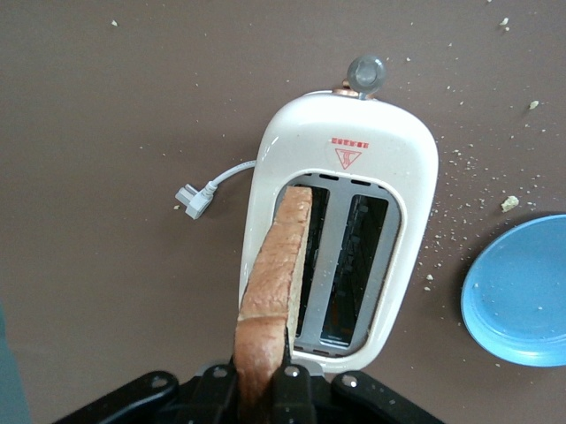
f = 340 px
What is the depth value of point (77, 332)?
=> Depth: 50.9 cm.
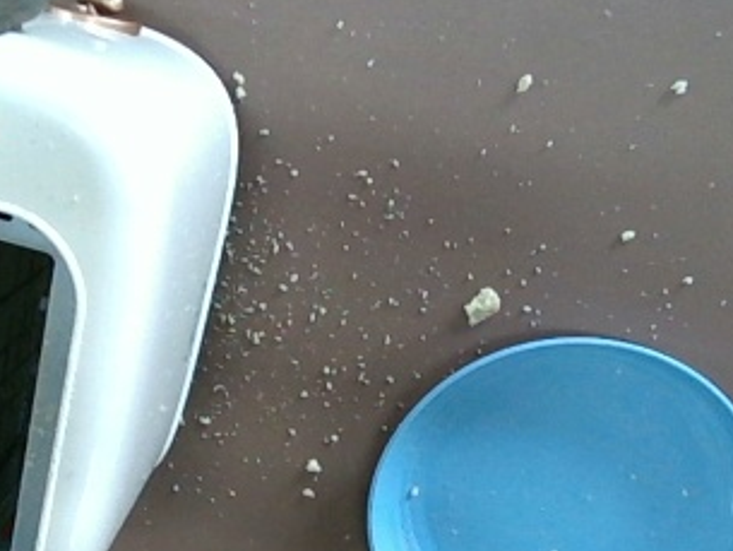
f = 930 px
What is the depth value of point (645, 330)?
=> Depth: 46.2 cm.
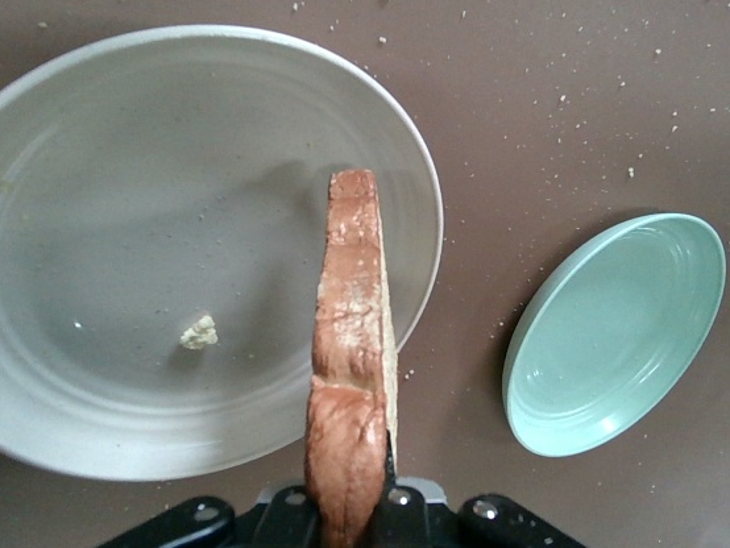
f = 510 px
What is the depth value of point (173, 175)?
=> Depth: 20.5 cm.
